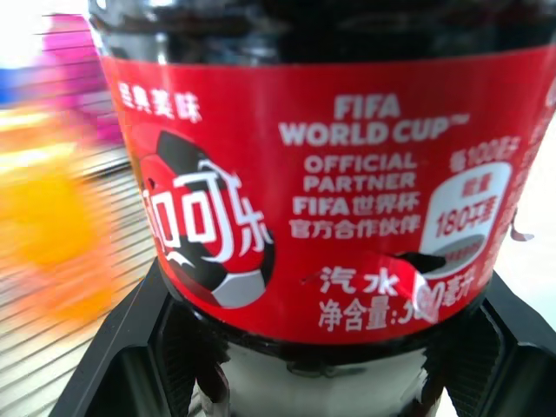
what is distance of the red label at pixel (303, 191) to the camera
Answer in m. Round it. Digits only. 0.04
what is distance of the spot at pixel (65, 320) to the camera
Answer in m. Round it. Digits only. 0.24
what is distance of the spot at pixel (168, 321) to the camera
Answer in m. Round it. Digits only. 0.06
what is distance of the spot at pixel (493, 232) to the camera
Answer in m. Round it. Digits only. 0.05
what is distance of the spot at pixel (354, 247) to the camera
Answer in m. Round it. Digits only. 0.05
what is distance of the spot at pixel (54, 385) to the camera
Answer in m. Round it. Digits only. 0.21
